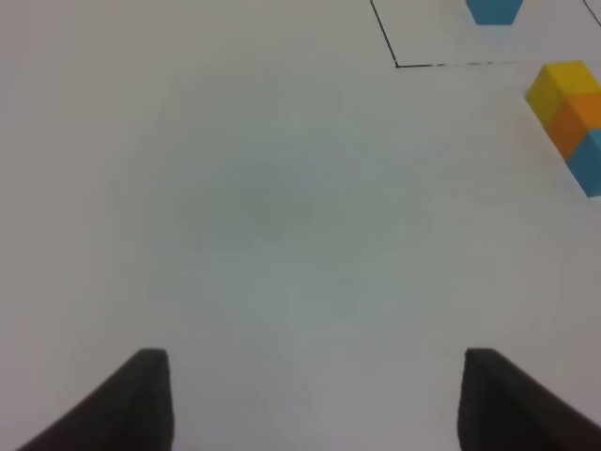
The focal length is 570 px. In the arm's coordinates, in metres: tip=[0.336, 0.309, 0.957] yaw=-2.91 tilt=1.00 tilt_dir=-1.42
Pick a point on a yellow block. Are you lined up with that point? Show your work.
Yellow block: at (560, 80)
Going straight down, the gripper lands: below the picture
Offset right in the picture ≈ 0.234 m
Offset up in the picture ≈ 0.322 m
Picture right, in the arm's axes = (cos(yaw), sin(yaw)) = (cos(-2.91), sin(-2.91)) = (-0.973, -0.230)
Picture up, in the arm's axes = (-sin(yaw), cos(yaw)) = (0.230, -0.973)
Move = offset right × picture right + offset up × picture up = 0.234 × (-0.973, -0.230) + 0.322 × (0.230, -0.973) = (-0.154, -0.367) m
New position = tip + move = (0.336, 0.309) + (-0.154, -0.367) = (0.182, -0.058) m
Length of the move = √((-0.154)² + (-0.367)²) = 0.398 m
Lined up (within 0.02 m)? 0.398 ≥ 0.02, so no
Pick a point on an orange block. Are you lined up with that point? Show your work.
Orange block: at (578, 115)
Going straight down, the gripper lands: below the picture
Offset right in the picture ≈ 0.241 m
Offset up in the picture ≈ 0.284 m
Picture right, in the arm's axes = (cos(yaw), sin(yaw)) = (cos(-2.91), sin(-2.91)) = (-0.973, -0.230)
Picture up, in the arm's axes = (-sin(yaw), cos(yaw)) = (0.230, -0.973)
Move = offset right × picture right + offset up × picture up = 0.241 × (-0.973, -0.230) + 0.284 × (0.230, -0.973) = (-0.169, -0.332) m
New position = tip + move = (0.336, 0.309) + (-0.169, -0.332) = (0.167, -0.023) m
Length of the move = √((-0.169)² + (-0.332)²) = 0.373 m
Lined up (within 0.02 m)? 0.373 ≥ 0.02, so no
